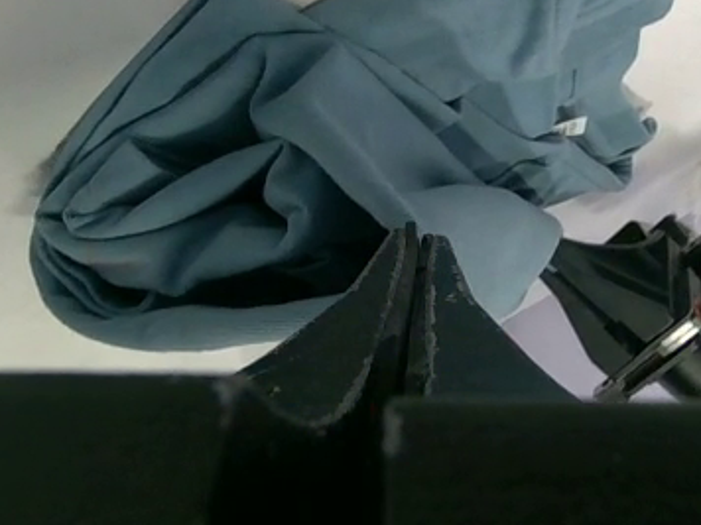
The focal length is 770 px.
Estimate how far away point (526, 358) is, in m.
0.088
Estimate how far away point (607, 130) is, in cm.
34.3
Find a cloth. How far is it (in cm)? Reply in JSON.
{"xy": [227, 189], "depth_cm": 20.8}
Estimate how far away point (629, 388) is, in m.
0.407
